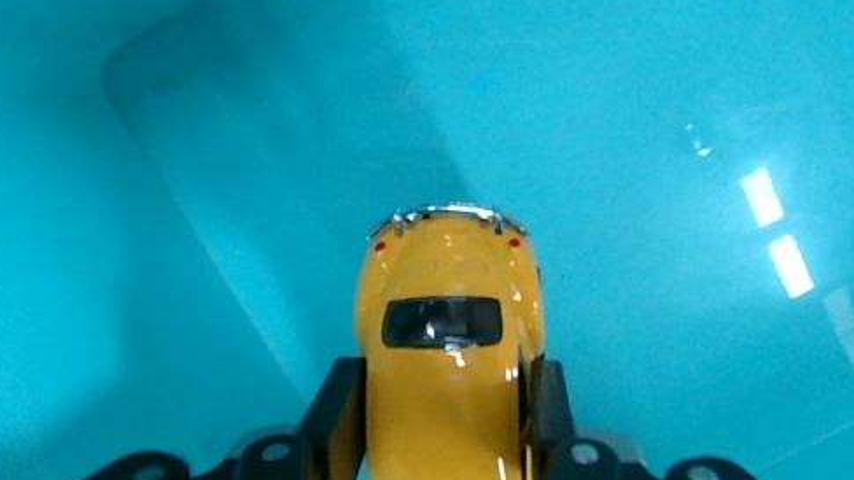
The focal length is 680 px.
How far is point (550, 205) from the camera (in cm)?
21.0
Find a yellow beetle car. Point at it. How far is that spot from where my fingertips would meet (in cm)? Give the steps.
Where the fingertips would meet: pixel (451, 400), depth ≈ 16.4 cm
Yellow beetle car: pixel (450, 335), depth ≈ 14.9 cm
Forward = object depth − fingertip depth = 14.9 − 16.4 = -1.5 cm
Right of the fingertips ≈ 0.1 cm
Down from the fingertips ≈ -2.0 cm
Straight-line distance = √(forward² + right² + down²) = √((-1.5)² + 0.1² + (-2.0)²) = 2.5 cm
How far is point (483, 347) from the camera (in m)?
0.148
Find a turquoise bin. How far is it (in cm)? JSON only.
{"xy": [692, 0], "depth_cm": 20.2}
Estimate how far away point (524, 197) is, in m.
0.210
